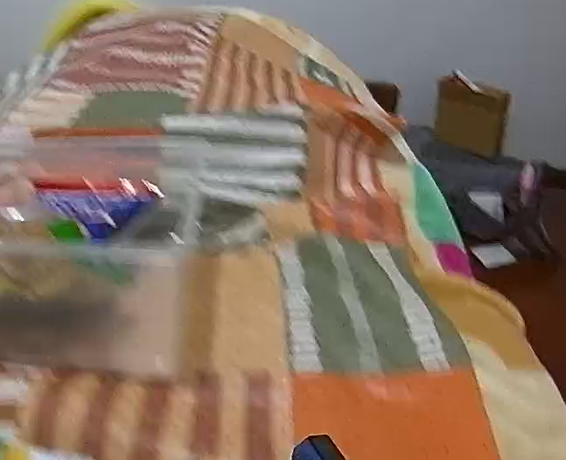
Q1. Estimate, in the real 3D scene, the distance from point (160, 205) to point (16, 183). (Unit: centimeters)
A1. 15.0

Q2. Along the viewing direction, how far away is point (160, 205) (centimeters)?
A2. 34.6

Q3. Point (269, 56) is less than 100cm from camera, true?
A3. yes

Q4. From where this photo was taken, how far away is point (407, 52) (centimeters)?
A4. 163.9

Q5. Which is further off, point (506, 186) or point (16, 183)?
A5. point (506, 186)

